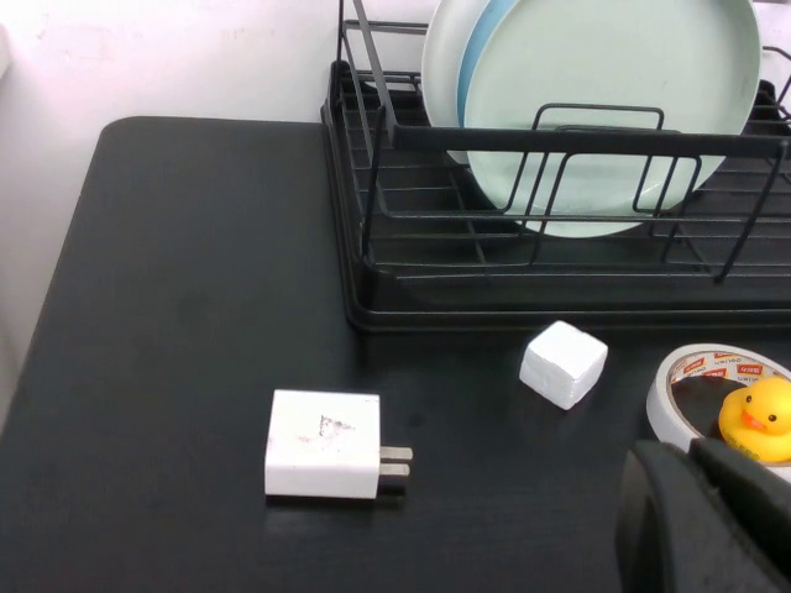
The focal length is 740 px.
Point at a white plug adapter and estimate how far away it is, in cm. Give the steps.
Pixel: (328, 442)
Edges: (337, 497), (340, 392)
Span in the image = sqrt((340 - 337)^2 + (497 - 392)^2) = 105 px
True span ≈ 5.0 cm
Depth = focal length * true span / span in the image = 740 * 5.0 / 105 = 35.2 cm
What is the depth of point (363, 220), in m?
0.43
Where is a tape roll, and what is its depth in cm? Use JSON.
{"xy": [698, 384], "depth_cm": 44.0}
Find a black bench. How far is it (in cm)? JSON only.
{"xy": [187, 310], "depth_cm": 44.6}
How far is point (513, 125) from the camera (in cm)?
49.3
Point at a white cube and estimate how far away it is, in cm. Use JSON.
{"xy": [565, 363], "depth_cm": 40.5}
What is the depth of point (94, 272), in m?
0.47
